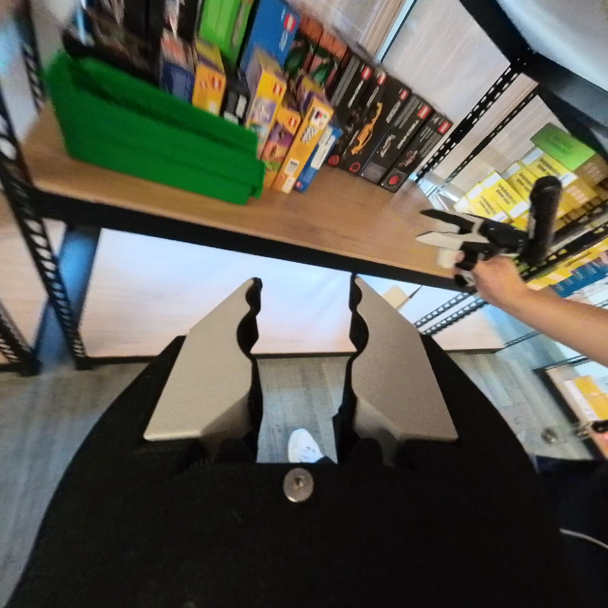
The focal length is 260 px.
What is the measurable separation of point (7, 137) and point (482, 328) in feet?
8.060

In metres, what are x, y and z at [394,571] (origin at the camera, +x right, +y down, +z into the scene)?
(0.014, 0.041, 0.040)

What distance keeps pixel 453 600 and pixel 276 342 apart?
41.28 inches

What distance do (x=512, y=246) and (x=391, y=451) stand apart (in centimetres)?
44.9

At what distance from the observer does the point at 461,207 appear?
1252 mm

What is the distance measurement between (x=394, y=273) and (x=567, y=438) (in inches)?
89.13

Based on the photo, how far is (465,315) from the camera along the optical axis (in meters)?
1.143

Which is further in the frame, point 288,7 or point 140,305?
point 140,305

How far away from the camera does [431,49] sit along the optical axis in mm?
871

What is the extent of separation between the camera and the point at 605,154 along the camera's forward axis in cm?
95.9

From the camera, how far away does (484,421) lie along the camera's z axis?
0.212 ft

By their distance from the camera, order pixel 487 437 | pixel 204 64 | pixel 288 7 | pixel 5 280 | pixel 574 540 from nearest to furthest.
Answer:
pixel 487 437
pixel 574 540
pixel 204 64
pixel 288 7
pixel 5 280

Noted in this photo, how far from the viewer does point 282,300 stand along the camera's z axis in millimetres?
1215

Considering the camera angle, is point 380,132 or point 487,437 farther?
point 380,132

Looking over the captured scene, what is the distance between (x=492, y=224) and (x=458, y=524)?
506 millimetres

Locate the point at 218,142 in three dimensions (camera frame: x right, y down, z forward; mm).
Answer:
(-160, -303, 490)

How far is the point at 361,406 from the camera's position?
6.9cm

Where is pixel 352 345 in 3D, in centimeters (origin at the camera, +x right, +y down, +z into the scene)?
(23.3, 20.1, 125.9)

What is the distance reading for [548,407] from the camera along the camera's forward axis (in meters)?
2.004

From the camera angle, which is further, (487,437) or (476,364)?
(476,364)

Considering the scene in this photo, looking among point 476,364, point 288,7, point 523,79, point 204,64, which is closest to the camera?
point 204,64

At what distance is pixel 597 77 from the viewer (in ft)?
2.164

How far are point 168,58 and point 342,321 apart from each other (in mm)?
1109
